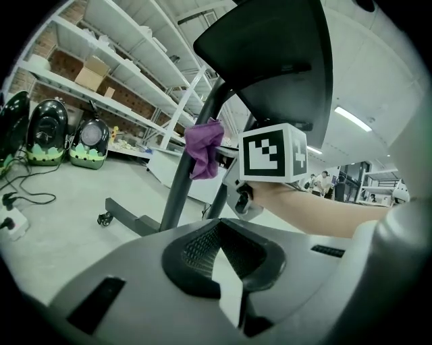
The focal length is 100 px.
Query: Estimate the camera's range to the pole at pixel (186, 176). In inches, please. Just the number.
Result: 9.8
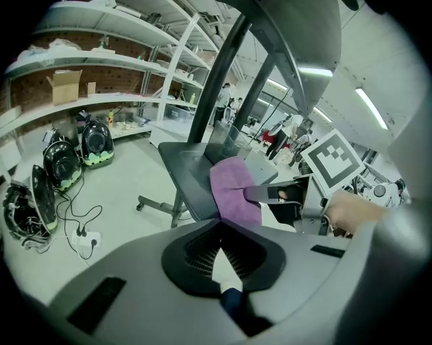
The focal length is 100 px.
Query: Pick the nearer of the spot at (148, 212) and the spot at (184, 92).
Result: spot at (148, 212)
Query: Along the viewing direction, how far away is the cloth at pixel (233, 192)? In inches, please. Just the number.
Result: 7.8
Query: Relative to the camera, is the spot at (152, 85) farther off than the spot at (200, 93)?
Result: No.
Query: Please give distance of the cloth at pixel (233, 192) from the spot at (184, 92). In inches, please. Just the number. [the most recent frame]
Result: 107.1
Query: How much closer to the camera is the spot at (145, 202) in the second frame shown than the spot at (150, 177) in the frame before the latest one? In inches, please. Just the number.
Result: 16.3
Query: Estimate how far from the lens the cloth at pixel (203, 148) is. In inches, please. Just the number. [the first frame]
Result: 8.7
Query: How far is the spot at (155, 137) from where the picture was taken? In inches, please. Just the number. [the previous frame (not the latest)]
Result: 71.3
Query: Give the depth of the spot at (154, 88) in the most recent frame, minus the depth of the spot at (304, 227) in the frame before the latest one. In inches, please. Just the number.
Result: 53.6
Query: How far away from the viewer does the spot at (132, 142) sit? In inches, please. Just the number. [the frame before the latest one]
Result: 53.3
